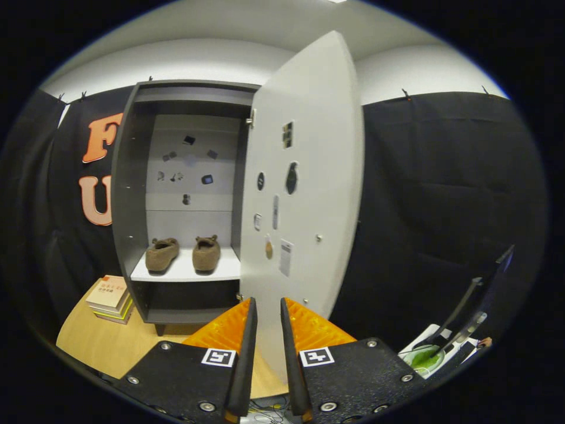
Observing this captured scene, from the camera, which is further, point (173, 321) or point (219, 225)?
point (219, 225)

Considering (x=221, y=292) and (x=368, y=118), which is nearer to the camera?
(x=221, y=292)

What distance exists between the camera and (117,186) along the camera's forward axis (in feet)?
1.097

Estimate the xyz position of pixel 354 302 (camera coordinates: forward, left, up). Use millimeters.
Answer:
(1020, -462, -635)

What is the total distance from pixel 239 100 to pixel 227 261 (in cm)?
58.2

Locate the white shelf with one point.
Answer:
[185, 273]

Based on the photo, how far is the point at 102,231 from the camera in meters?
0.591

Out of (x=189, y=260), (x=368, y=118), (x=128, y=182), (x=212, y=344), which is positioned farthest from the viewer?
(x=368, y=118)

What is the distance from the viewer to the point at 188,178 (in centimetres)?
67.1

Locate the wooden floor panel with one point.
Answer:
[109,347]

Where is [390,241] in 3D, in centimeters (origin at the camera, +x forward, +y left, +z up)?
(88.7, -56.7, -16.6)

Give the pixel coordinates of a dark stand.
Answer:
(474,303)

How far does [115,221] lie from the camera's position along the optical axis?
0.332 m

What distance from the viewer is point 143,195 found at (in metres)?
0.560

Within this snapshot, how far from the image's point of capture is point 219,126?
2.276 feet

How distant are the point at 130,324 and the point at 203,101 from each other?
90.9 cm

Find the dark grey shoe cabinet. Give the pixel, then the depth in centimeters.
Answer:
[125,206], 39.7 centimeters

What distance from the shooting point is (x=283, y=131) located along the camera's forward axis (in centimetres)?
29.3

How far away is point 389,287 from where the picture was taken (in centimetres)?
85.4

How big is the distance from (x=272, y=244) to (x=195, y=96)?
492mm

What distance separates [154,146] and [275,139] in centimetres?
56.0
